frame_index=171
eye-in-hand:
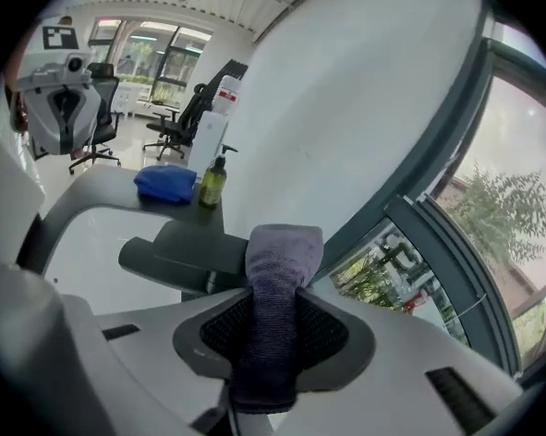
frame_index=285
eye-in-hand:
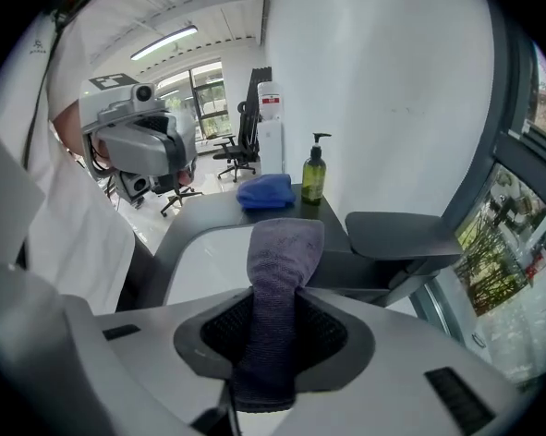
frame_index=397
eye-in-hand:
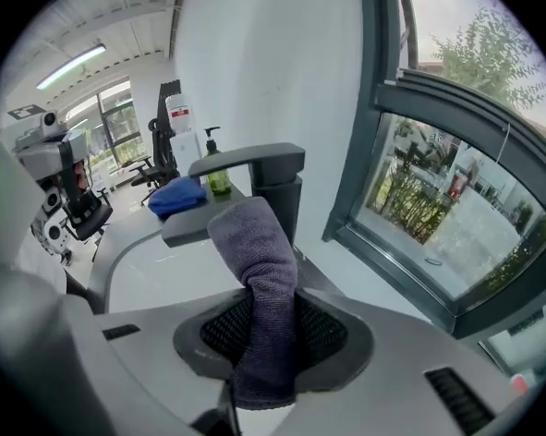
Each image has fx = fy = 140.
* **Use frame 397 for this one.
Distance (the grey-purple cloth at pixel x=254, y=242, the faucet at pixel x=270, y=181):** 51 millimetres.
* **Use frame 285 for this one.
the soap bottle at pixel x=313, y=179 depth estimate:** 343 millimetres.
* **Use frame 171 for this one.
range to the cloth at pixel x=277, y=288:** 98 millimetres.
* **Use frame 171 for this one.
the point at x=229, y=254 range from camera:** 117 millimetres.
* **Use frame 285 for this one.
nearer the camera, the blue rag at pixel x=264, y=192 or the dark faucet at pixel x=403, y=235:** The dark faucet.
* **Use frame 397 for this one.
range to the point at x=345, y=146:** 368 millimetres.
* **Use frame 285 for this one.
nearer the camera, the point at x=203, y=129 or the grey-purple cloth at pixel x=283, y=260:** The grey-purple cloth at pixel x=283, y=260.
